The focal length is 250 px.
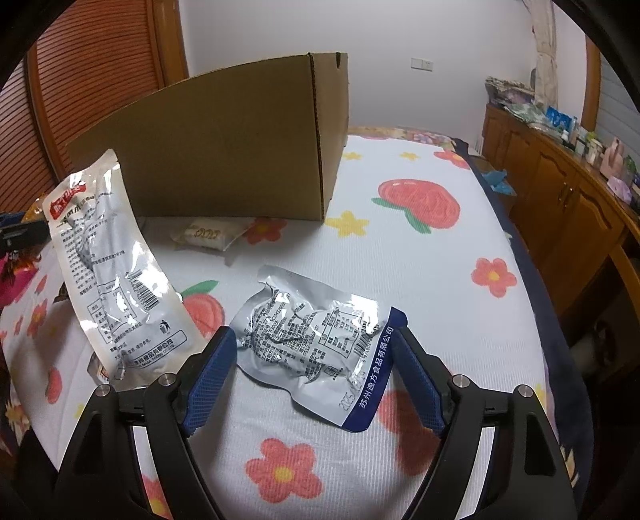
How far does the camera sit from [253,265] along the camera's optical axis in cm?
16.4

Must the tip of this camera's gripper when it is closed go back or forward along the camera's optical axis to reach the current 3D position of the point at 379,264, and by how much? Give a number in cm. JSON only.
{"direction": "forward", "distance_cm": 2.7}

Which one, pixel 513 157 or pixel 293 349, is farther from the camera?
pixel 513 157

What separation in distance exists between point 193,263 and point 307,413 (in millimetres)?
132

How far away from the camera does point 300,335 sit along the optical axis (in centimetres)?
11.0

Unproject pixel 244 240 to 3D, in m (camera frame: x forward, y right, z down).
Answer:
(0.181, -0.052, -0.018)

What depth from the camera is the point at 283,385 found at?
106 millimetres

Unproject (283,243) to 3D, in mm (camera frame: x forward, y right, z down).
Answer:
(176, -22, -16)

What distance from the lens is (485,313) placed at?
0.12 m

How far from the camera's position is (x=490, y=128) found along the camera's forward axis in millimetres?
1335

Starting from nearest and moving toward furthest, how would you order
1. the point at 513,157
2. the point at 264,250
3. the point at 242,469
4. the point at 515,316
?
1. the point at 242,469
2. the point at 515,316
3. the point at 264,250
4. the point at 513,157

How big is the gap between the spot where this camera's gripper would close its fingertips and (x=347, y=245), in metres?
0.07

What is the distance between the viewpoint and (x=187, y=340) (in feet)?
0.35

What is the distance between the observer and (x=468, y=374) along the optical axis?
10.1 cm

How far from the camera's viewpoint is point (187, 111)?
12.6 cm

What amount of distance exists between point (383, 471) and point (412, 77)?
2.12m

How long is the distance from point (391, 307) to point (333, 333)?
3.9 cm

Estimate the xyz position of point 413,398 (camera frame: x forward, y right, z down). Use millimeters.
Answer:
(77, 37, 50)

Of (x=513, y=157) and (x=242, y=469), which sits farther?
(x=513, y=157)

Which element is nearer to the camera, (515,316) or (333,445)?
(333,445)

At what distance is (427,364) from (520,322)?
0.308ft

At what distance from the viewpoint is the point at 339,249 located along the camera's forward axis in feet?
0.55

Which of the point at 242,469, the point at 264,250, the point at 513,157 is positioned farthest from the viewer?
the point at 513,157

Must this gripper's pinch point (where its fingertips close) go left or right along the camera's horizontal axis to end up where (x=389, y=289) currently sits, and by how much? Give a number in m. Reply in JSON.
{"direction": "right", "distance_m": 0.044}

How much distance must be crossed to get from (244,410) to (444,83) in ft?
7.15

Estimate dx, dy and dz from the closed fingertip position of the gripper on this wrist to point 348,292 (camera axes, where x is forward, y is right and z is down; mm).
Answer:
(14, 19, -21)

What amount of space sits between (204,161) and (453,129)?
218.2cm
